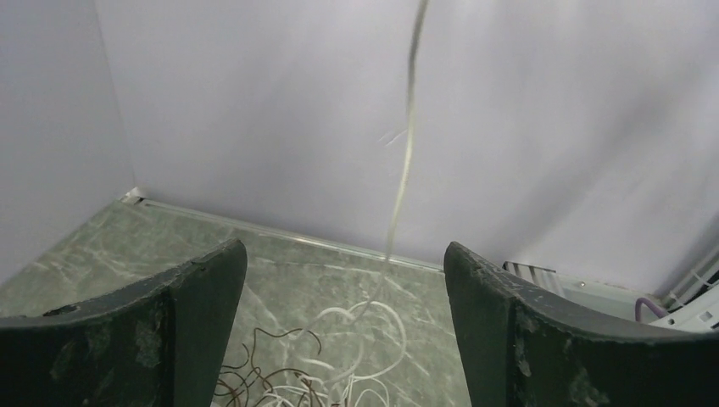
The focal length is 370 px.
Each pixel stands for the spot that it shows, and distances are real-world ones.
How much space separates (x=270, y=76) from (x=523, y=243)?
1.644 ft

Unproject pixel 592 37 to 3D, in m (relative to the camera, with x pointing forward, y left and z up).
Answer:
(0.453, -0.293, 0.211)

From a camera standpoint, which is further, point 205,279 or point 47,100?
point 47,100

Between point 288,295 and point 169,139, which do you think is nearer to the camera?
point 288,295

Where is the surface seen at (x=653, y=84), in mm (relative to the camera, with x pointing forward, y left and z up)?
(472, -385, 158)

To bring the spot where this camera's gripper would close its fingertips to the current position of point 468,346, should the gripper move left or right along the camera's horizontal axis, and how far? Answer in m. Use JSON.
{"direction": "right", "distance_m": 0.041}

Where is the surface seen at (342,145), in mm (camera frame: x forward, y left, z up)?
(583, 25, 96)

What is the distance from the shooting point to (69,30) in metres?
0.492

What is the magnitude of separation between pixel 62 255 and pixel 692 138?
0.908 m

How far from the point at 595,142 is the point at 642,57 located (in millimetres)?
119

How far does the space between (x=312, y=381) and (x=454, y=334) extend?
211mm

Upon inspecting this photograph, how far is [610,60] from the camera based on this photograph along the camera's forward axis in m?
0.464

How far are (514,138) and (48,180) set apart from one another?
0.670 meters

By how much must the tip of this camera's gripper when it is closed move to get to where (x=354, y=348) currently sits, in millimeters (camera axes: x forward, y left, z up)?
(327, -1, -169)

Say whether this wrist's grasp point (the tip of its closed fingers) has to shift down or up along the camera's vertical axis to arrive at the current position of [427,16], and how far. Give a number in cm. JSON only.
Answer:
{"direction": "up", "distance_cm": 26.0}

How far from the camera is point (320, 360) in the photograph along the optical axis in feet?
1.493

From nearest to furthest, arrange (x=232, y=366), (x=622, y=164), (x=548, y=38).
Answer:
(x=232, y=366) → (x=548, y=38) → (x=622, y=164)

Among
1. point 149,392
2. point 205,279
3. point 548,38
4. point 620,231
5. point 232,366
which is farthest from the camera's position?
point 620,231

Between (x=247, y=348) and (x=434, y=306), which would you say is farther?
(x=434, y=306)

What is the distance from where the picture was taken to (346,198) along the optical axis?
63.8cm

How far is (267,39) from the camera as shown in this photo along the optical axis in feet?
1.677

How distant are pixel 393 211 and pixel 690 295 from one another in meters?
0.516

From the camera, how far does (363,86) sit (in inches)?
20.81

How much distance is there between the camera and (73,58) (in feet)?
1.662

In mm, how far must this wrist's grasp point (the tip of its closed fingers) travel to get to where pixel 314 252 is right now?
474

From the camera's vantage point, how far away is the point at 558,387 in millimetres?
66

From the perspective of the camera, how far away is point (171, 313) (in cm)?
9.1
